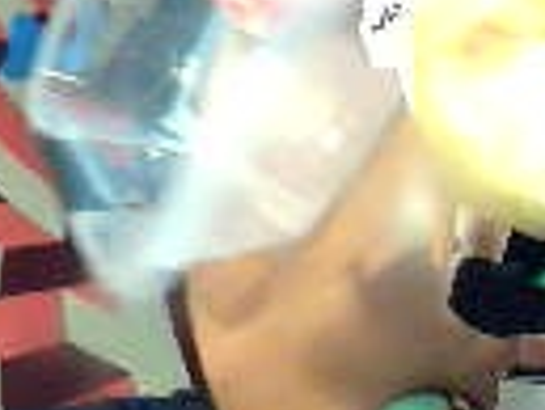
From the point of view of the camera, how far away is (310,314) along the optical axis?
11.41 inches

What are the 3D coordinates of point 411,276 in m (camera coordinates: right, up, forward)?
(0.110, -0.056, 0.251)

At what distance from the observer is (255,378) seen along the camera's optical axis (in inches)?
12.26

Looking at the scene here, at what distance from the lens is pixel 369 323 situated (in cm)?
26.4

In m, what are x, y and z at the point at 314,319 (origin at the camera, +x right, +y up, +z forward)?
(0.039, -0.101, 0.287)

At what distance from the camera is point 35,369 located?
3.157 feet

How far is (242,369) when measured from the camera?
31.9 centimetres

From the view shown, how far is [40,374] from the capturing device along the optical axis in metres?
0.97

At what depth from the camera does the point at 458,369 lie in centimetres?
22.6

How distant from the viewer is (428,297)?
24.3cm

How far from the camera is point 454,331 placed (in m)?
0.23
